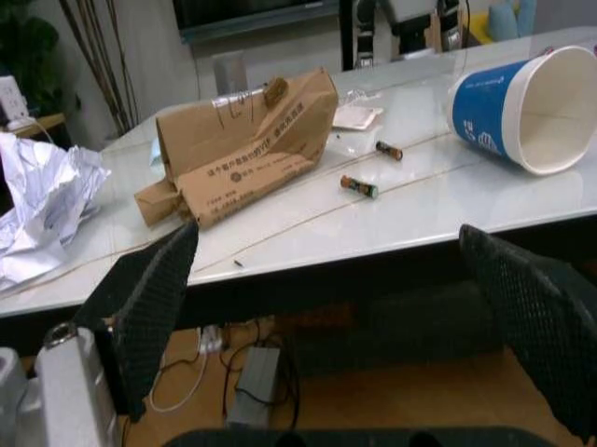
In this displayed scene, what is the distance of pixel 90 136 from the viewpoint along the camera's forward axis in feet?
8.604

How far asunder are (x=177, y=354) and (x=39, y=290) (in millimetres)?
1152

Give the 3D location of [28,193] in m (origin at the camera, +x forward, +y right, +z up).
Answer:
(0.339, -0.303, 0.024)

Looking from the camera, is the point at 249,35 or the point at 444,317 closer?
the point at 444,317

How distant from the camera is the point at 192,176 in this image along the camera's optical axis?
33.3 centimetres

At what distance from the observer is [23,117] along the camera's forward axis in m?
1.354

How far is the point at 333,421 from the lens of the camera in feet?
3.266

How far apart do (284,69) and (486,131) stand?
235.2 centimetres

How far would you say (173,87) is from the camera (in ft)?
8.217

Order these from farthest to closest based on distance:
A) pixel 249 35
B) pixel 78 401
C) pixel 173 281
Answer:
pixel 249 35 → pixel 173 281 → pixel 78 401

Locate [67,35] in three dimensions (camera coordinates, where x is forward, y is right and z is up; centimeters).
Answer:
(235.1, -179.3, 109.3)

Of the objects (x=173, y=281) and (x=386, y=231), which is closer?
(x=173, y=281)

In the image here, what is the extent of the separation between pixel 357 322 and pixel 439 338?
293mm

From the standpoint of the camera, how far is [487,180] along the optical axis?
0.967ft

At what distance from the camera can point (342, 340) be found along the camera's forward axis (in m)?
1.092

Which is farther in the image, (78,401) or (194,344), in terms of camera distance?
(194,344)

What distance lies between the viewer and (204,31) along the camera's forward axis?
89.19 inches

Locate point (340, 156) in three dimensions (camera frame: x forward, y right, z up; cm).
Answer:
(40.1, 5.8, 6.5)

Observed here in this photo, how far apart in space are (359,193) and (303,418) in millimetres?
885

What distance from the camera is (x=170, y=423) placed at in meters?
1.080

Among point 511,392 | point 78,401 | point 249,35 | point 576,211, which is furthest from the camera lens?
point 249,35

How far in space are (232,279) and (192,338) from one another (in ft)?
4.077

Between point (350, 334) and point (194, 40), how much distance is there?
2.034 metres
